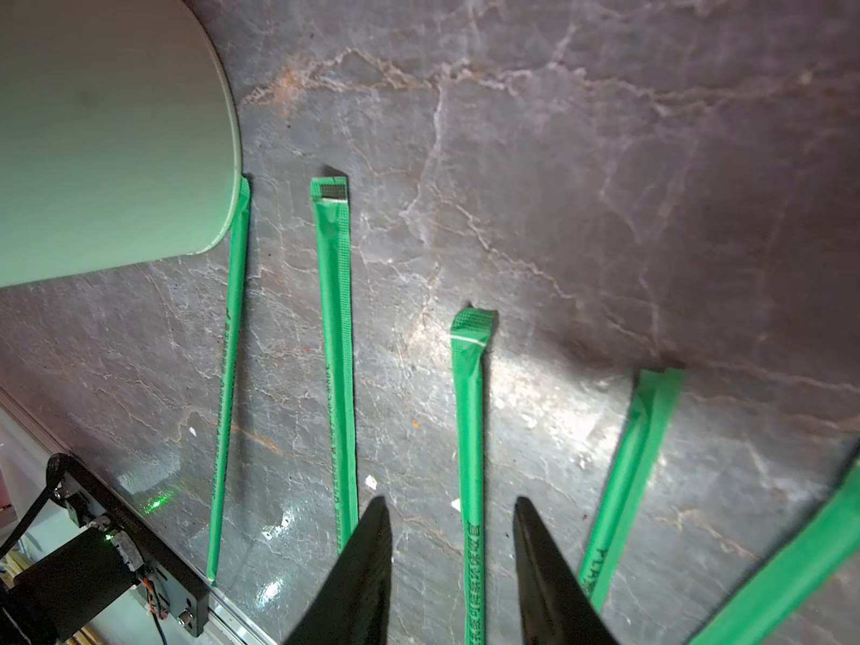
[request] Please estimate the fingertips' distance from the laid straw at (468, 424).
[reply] Close to 43 millimetres.
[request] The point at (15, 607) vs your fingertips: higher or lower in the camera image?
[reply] The point at (15, 607) is lower in the camera image.
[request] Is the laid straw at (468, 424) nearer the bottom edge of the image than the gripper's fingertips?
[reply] No.
